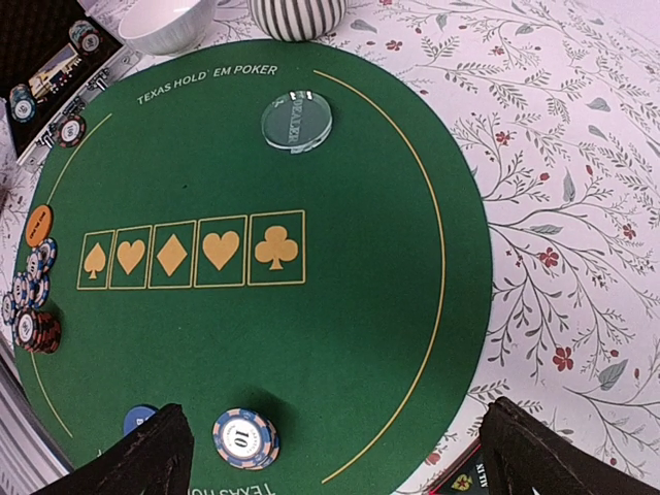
Tell me the distance from the viewpoint to the pale green disc at pixel <296, 123>.
=> approx. 27.7 centimetres
Is the orange disc at pixel <38, 226> more in the foreground than the surface at <459, 167>? Answer yes or no.
=> no
For this image, determine the depth of the surface at <519, 266>.
=> approx. 22.9 centimetres
What is the depth value of the surface at <509, 225>?
=> approx. 23.8 centimetres
Pick the nearer of the surface at <150, 385> and the surface at <162, 78>.
=> the surface at <150, 385>
From where this photo was taken, how far away is the surface at <296, 25>?
=> approx. 28.1 centimetres
